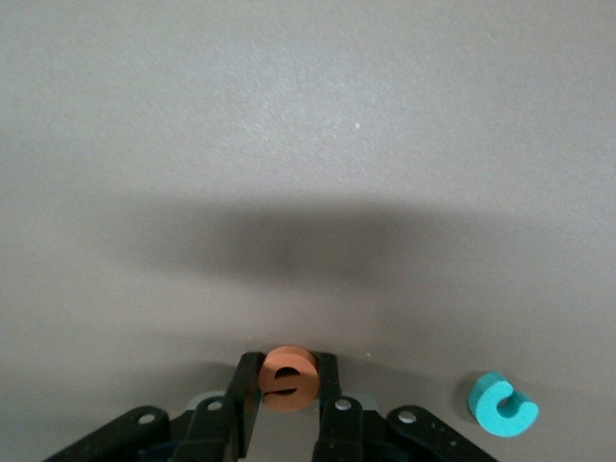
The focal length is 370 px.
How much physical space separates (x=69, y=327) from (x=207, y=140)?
99 millimetres

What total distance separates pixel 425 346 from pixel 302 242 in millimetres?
67

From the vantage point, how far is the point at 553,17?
0.133 m

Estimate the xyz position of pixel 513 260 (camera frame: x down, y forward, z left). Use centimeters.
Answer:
(1.0, 14.7, -8.0)

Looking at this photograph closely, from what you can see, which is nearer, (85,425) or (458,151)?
(458,151)

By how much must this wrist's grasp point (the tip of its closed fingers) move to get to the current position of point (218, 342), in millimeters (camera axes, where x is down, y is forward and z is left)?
(-18, -9, 28)

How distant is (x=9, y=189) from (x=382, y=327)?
16.0cm

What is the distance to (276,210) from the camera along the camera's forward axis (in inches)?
5.76

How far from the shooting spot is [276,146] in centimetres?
14.3

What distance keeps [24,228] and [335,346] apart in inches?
5.35

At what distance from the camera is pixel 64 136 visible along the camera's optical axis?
0.144m

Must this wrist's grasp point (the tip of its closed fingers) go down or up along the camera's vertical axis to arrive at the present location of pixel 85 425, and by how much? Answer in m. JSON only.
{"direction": "down", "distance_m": 0.022}

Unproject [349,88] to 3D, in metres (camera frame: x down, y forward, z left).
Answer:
(-0.055, 0.139, -0.014)

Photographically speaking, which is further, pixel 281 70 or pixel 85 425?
pixel 85 425

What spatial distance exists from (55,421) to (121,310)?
62 mm

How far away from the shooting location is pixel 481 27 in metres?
0.134

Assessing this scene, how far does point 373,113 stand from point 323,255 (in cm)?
5.8

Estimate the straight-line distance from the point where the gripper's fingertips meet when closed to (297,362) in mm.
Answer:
21

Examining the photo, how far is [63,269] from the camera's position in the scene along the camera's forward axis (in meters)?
0.152

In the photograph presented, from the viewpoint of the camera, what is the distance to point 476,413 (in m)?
0.150

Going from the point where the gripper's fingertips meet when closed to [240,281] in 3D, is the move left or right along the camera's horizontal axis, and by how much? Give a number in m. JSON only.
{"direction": "left", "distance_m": 0.018}

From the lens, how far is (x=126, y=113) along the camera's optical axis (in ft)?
0.466

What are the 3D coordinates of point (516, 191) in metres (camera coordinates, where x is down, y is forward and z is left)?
(-0.017, 0.143, -0.079)

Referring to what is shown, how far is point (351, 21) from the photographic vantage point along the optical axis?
0.443ft
